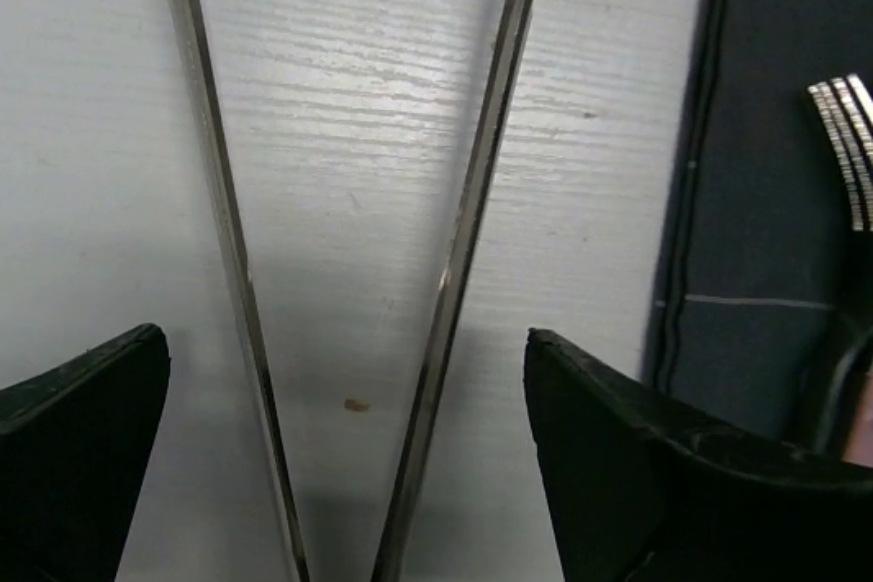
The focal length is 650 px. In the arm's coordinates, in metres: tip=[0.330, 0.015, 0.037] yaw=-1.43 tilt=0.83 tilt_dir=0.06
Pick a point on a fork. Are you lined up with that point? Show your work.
Fork: pixel (857, 150)
Spot straight below the gripper: (339, 327)
Offset right in the picture ≈ 0.135 m
Offset up in the picture ≈ 0.047 m
Picture right, in the arm's axes = (cos(yaw), sin(yaw)) = (cos(-1.43), sin(-1.43)) = (0.140, -0.990)
Picture up, in the arm's axes = (-sin(yaw), cos(yaw)) = (0.990, 0.140)
Move = offset right × picture right + offset up × picture up = 0.135 × (0.140, -0.990) + 0.047 × (0.990, 0.140) = (0.065, -0.127) m
Target = tip + move = (0.330, 0.015) + (0.065, -0.127) = (0.395, -0.112) m
Length of the move = √(0.065² + (-0.127)²) = 0.143 m
Lined up (within 0.02 m)? 0.143 ≥ 0.02, so no
